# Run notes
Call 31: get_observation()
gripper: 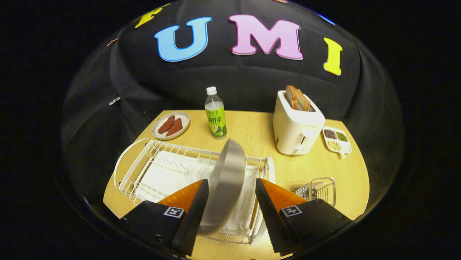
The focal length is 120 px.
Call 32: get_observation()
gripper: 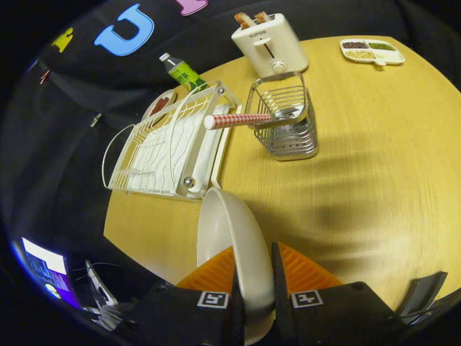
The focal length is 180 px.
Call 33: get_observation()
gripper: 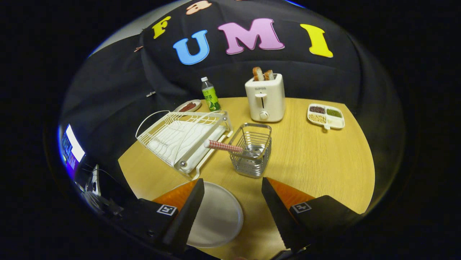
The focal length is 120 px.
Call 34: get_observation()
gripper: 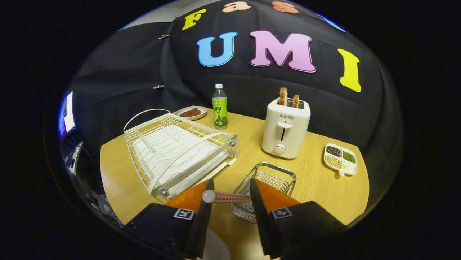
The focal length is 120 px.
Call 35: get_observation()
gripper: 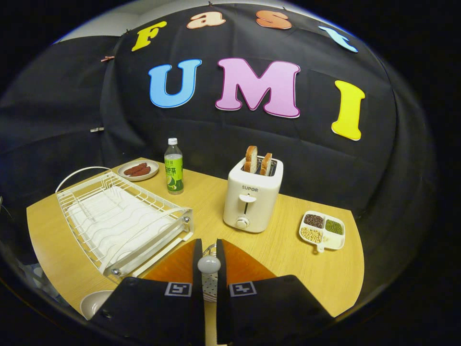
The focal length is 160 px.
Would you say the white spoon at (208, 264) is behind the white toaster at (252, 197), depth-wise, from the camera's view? No
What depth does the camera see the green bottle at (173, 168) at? 18.6 inches
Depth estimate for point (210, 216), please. 17.1 inches
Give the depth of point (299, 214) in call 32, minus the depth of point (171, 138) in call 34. -8.0 inches
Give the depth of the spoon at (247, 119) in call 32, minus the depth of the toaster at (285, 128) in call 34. -3.0 inches
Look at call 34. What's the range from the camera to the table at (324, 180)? 9.0 inches
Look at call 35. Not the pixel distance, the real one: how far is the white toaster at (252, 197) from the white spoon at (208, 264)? 10.0 inches
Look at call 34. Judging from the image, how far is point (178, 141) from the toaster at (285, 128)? 14.4 inches
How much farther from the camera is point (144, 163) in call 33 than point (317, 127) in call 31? 5.3 inches
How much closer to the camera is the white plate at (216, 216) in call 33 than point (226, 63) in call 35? 12.8 inches
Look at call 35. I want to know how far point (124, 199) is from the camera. 16.7 inches
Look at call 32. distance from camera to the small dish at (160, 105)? 25.8 inches
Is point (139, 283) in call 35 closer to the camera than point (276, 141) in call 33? Yes
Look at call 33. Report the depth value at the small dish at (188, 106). 28.4 inches
